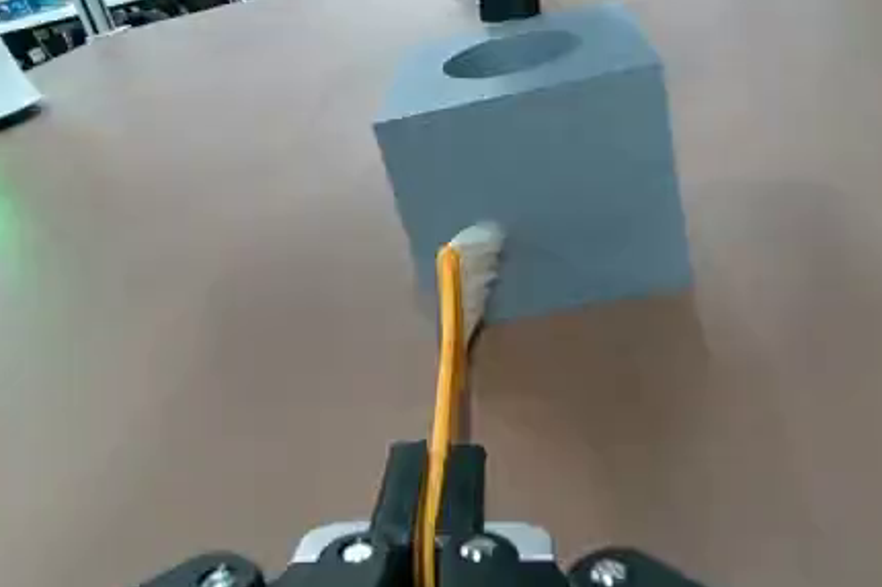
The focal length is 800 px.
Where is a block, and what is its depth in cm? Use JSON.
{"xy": [536, 157], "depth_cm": 24.5}
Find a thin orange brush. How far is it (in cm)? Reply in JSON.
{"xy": [446, 364], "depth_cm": 16.2}
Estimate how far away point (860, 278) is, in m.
0.253
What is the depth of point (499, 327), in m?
0.274
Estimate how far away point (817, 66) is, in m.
0.436
